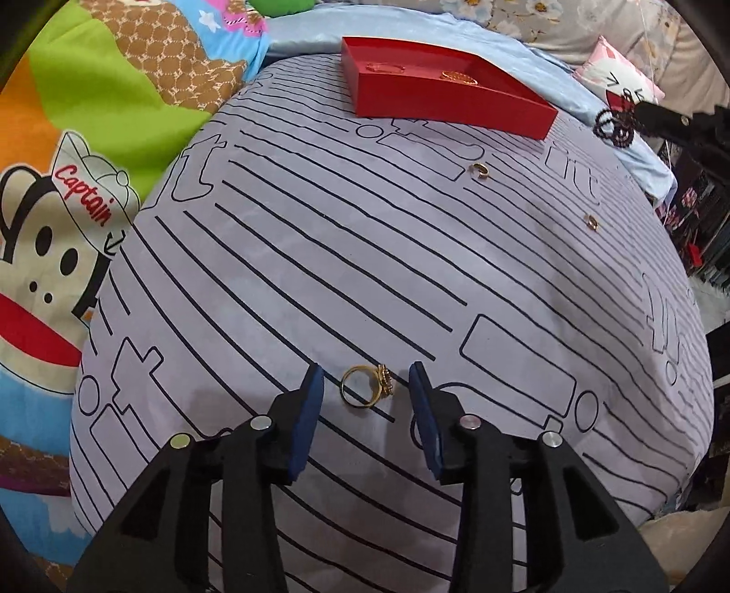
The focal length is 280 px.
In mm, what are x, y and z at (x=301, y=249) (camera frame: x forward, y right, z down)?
(158, -37, -27)

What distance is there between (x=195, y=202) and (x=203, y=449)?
172 mm

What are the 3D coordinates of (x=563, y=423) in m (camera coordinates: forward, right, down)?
(0.116, 0.111, 0.071)

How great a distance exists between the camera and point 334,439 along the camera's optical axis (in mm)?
112

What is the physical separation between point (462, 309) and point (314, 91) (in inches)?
11.75

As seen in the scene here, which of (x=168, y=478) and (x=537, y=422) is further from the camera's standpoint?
(x=537, y=422)

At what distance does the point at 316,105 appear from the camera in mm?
245

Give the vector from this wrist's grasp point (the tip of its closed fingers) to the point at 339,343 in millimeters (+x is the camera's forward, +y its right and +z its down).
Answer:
(4, -12, -12)

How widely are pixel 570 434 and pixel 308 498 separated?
5.58 inches

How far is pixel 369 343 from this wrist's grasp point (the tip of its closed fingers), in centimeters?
1.3

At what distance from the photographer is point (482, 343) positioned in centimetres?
13.9

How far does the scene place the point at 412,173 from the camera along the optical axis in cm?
19.8

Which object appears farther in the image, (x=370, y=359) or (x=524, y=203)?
(x=524, y=203)

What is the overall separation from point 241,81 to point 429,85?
29.2 cm

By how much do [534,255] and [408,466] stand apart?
159mm

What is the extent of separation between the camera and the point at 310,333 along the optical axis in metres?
0.135

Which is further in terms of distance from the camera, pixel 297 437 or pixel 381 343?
pixel 381 343

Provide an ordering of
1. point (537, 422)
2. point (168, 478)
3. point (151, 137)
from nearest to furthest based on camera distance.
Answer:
point (168, 478) < point (537, 422) < point (151, 137)

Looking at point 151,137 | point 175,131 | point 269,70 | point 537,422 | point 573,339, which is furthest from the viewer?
point 269,70

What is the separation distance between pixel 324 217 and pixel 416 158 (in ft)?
0.331

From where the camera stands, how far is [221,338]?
0.423ft

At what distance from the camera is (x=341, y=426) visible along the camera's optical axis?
4.54 inches

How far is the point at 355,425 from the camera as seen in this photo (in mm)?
116

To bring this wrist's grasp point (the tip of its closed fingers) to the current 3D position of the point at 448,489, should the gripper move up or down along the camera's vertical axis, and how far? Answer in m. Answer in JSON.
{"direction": "down", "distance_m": 0.053}

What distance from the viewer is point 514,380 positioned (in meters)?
0.129

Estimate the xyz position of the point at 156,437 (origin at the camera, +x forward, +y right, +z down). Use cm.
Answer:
(9.9, -10.5, 7.1)

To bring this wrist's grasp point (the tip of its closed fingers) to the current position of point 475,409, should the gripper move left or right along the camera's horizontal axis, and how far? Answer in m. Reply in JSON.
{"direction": "right", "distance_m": 0.054}
